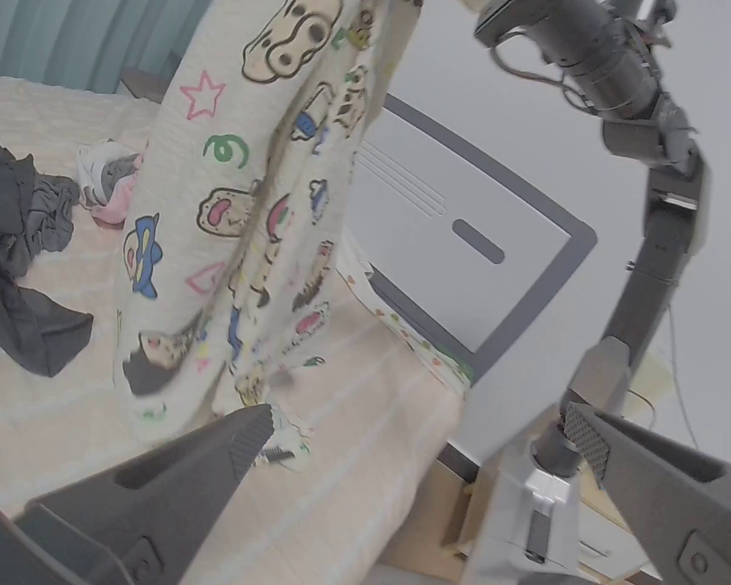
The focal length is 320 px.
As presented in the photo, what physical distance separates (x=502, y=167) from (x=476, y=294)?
1.074 ft

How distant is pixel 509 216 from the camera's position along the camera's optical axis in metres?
0.693

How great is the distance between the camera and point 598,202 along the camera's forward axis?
582 millimetres

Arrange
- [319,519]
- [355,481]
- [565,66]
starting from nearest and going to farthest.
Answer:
1. [565,66]
2. [319,519]
3. [355,481]

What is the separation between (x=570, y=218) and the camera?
0.618 m

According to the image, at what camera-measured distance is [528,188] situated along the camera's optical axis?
2.160 feet

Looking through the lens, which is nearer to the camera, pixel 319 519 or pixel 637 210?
pixel 319 519

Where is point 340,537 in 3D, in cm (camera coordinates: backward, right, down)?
(-33.2, -3.9, 29.1)

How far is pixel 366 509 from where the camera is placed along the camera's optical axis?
1.237 ft

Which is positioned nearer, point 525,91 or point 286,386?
point 286,386

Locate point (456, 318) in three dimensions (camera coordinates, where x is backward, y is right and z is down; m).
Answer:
(-0.808, 0.236, 0.070)

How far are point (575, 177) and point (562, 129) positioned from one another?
12.2 cm

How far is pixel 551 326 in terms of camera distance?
0.698 m

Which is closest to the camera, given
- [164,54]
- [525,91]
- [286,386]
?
[286,386]

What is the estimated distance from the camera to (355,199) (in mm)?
908

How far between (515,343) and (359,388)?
17.47 inches

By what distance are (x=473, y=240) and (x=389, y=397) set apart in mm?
434

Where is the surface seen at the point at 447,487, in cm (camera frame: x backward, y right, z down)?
(-90.7, 23.8, 62.7)

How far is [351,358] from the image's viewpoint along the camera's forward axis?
59.7cm

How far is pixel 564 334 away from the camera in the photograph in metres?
0.686

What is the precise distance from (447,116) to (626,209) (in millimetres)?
516

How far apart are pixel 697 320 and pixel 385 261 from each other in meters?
0.860

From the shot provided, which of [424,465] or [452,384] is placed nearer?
[424,465]
